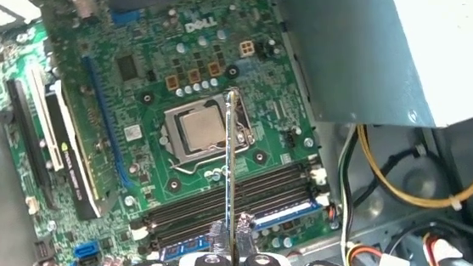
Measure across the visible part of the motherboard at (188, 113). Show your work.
True size ~ 24.3 cm
Opposite edges: (11, 150), (298, 91)
Apparent size = sqrt((298 - 11)**2 + (150 - 91)**2) = 293 px
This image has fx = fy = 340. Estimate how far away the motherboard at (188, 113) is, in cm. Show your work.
Distance = focal length * true size / apparent size = 340 * 24.3 / 293 = 28.2 cm
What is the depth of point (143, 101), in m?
0.280
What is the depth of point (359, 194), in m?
0.296
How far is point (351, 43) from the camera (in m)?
0.194
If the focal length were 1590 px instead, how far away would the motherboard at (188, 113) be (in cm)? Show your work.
Distance = focal length * true size / apparent size = 1590 * 24.3 / 293 = 131.9 cm
